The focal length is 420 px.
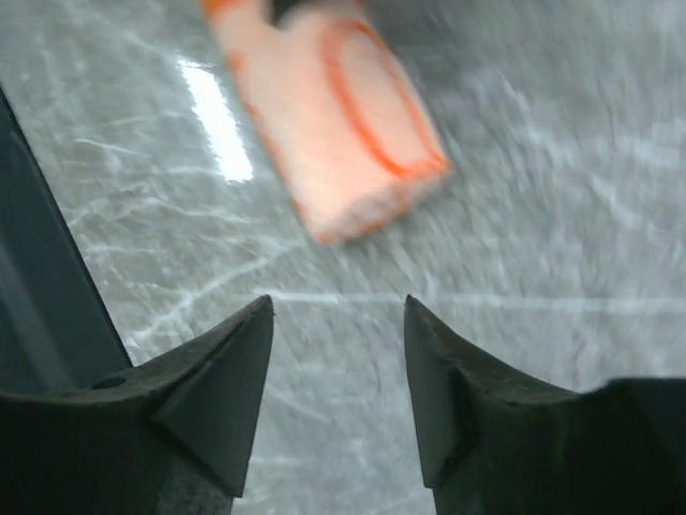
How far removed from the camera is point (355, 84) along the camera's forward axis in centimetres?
19.0

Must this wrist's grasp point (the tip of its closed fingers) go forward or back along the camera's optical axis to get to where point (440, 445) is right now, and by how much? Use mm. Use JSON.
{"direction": "back", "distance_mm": 63}

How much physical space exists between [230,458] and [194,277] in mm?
208

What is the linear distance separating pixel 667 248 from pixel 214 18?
12.37 inches

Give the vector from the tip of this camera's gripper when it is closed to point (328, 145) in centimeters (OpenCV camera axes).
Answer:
(-0.5, -6.7, 3.6)

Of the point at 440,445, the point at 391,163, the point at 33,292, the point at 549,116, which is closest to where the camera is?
the point at 440,445

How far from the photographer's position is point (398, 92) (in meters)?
0.19

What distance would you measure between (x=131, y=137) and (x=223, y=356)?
0.24m

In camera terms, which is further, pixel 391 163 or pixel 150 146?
pixel 150 146

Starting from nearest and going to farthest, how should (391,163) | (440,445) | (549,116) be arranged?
(440,445) < (391,163) < (549,116)

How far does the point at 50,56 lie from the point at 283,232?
0.19 m

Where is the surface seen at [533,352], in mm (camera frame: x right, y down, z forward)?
(127, 68, 292)

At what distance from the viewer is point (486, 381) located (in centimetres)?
7.7

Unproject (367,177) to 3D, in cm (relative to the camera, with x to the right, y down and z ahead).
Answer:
(0.7, -3.3, 18.1)

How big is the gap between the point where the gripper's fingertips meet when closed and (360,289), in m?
0.14

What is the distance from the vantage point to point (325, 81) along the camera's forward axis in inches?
7.55

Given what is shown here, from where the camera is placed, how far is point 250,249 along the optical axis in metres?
0.28

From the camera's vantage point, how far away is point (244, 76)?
21.3 centimetres

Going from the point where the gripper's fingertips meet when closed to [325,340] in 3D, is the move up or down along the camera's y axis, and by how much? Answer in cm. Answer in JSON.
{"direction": "down", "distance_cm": 4.1}

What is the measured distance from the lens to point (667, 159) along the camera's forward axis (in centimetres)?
27.0

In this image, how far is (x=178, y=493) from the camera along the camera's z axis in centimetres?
7.4

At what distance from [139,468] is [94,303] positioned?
0.28m

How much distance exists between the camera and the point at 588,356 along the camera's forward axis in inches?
11.50

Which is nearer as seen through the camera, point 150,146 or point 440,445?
point 440,445

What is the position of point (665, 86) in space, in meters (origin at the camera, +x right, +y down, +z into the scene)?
(0.198, -0.107, 0.263)

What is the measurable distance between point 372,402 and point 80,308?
0.22 m
